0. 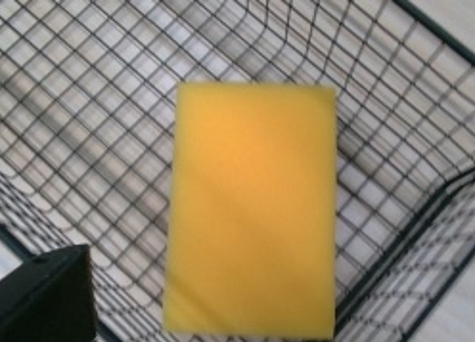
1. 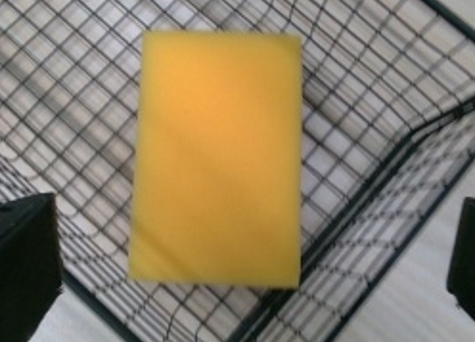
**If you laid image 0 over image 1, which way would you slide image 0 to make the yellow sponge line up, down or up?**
Up.

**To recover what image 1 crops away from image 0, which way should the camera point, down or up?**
Up.

